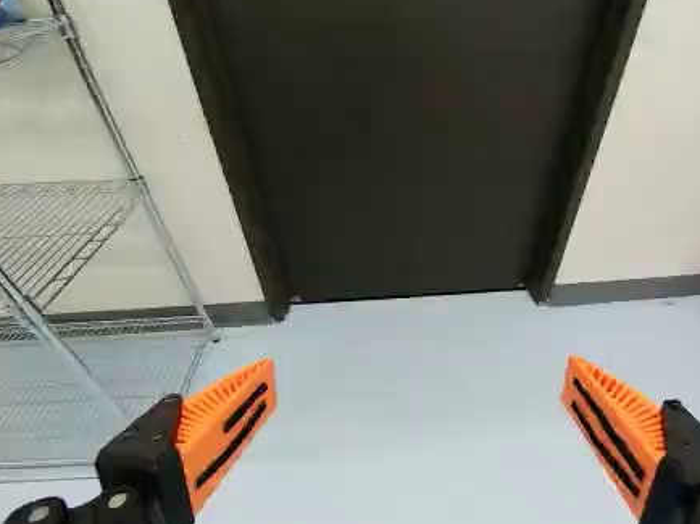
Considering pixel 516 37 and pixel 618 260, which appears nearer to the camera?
pixel 516 37

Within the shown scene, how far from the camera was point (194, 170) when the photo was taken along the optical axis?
3.566 ft

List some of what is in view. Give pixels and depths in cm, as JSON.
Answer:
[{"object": "dark baseboard", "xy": [637, 291], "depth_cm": 121.9}]

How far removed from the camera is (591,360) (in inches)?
41.91

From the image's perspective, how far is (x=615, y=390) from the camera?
0.431 ft

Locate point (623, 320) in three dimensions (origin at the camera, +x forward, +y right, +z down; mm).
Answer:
(1168, 927, 196)

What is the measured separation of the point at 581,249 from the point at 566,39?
61.1 cm

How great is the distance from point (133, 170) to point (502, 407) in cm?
111.3

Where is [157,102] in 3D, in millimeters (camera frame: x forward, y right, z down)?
(974, -429, -363)

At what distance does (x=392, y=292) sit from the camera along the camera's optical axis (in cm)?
136.8

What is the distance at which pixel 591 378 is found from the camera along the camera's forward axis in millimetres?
143

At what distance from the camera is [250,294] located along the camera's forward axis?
4.322 ft

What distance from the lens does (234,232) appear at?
1.198 meters

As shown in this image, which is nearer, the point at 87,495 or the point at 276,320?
the point at 87,495

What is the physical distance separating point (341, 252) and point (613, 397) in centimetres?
116.2

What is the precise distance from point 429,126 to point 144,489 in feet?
3.381

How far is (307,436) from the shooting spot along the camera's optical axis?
0.995 metres
